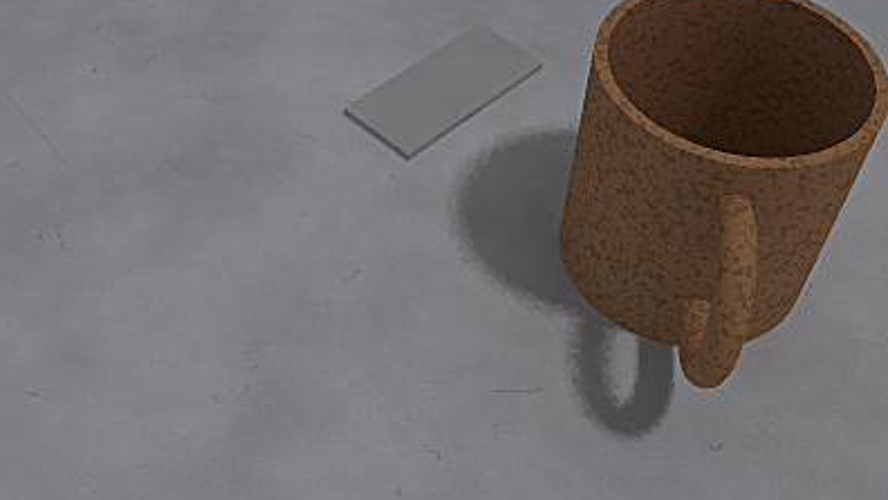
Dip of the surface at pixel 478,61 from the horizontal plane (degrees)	0°
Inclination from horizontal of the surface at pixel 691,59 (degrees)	89°
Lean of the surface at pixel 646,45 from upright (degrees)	1°
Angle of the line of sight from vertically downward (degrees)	40°
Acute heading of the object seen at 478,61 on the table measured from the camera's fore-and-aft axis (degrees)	39°
